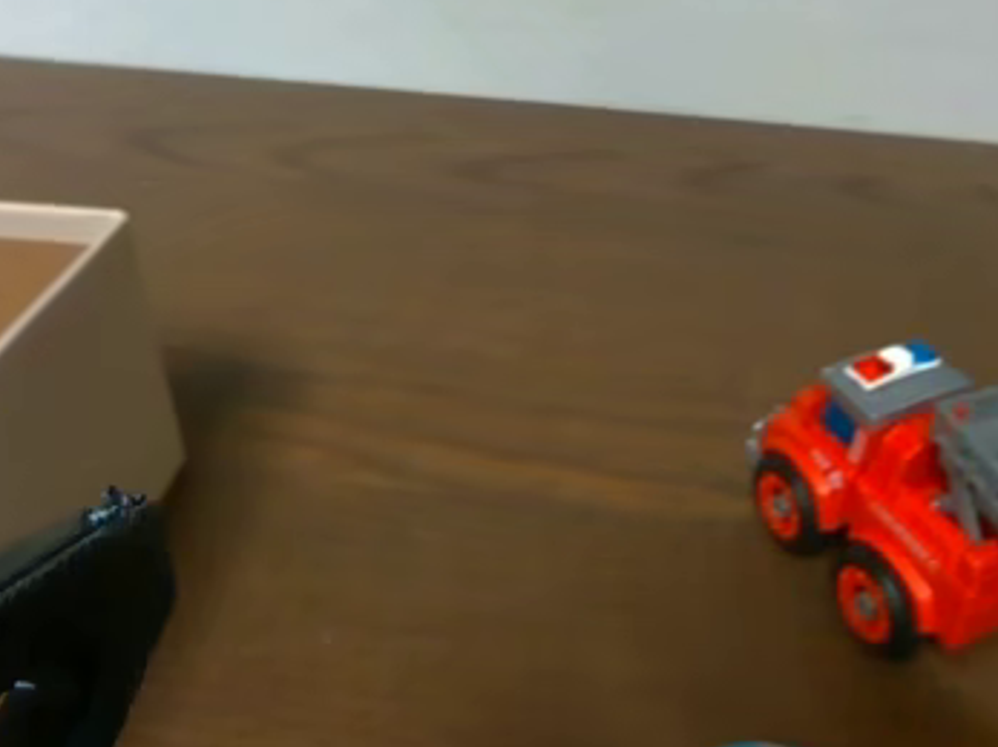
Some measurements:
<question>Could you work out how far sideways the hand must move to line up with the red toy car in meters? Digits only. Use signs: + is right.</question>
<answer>0.092</answer>
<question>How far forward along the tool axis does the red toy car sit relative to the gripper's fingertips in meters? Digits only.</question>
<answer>0.142</answer>
